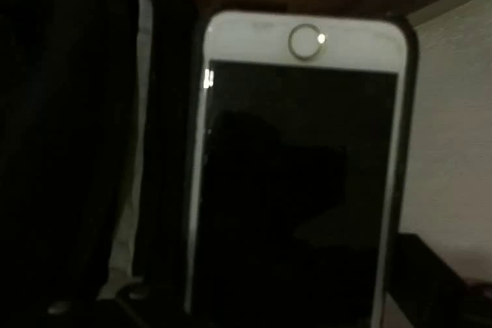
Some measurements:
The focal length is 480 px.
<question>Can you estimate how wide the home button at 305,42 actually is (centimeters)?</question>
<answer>Approximately 1.1 cm.</answer>
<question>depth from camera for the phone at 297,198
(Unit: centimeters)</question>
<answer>15.0 cm, roughly.</answer>
